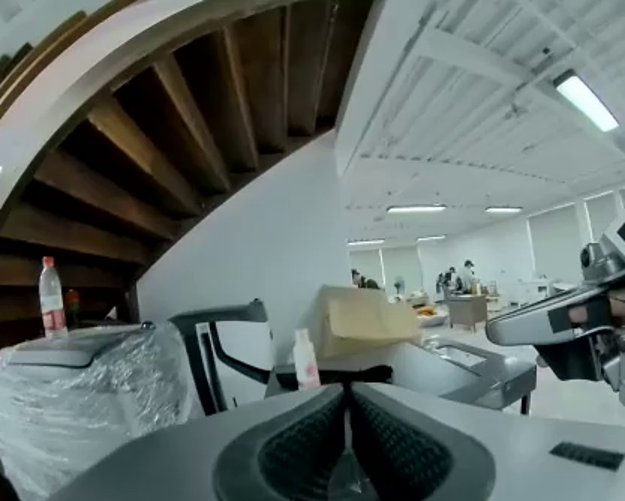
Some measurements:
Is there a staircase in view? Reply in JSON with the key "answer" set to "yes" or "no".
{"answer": "yes"}
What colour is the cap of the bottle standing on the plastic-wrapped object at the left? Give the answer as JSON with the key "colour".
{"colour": "red"}
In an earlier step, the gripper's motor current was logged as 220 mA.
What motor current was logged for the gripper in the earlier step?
The gripper's motor current was logged as 220 mA.
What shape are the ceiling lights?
Long and rectangular
If I'm looking through this camera, how far away is the machine at (457, 371)? Give it in m. Answer in JSON.
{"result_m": 0.5}
